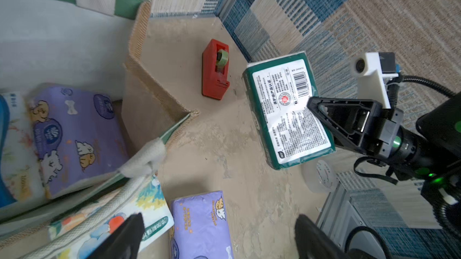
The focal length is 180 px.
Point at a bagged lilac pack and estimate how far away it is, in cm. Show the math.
Position in the image: (74, 130)
Edges: (66, 86), (90, 185)
Size in pixels = √((90 - 66)² + (185 - 86)²) = 102 px
Actual size ≈ 13.8 cm
Distance from the camera = focal length · actual size / size in pixels = 180 · 13.8 / 102 = 24.4 cm
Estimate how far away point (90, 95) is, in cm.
28.8
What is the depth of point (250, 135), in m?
0.515
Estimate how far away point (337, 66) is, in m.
0.521
